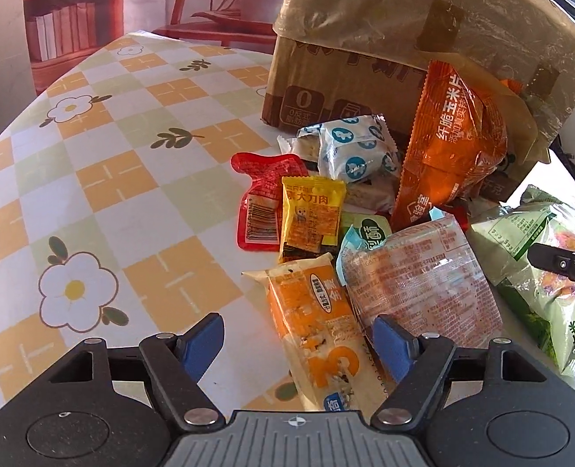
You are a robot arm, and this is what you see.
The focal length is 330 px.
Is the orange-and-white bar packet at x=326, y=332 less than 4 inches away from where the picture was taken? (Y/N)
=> N
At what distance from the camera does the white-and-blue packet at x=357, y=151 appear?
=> 9.1 inches
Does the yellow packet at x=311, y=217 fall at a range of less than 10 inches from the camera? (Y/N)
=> Y
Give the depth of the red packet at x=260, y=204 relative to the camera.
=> 9.0 inches
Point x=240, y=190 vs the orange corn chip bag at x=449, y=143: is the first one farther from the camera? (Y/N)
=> Y
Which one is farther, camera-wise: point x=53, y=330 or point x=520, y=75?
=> Point x=520, y=75
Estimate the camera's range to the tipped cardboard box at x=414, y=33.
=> 8.2 inches
